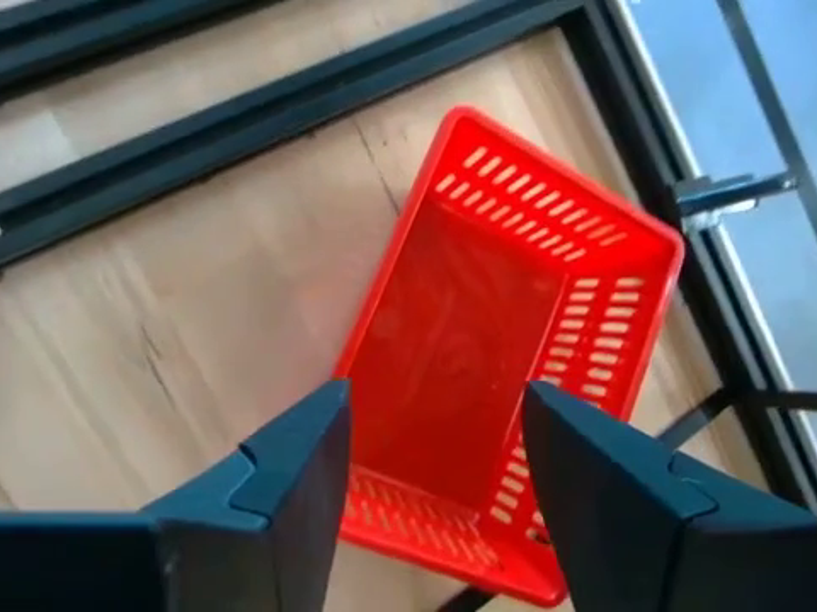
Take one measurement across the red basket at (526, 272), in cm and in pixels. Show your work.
Real span ~ 15.5 cm
Opposite edges: (421, 562), (563, 165)
Span in the image = sqrt((563 - 421)**2 + (562 - 165)**2) = 422 px
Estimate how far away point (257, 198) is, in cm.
22.9
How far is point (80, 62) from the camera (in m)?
0.203
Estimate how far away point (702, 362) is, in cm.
30.1
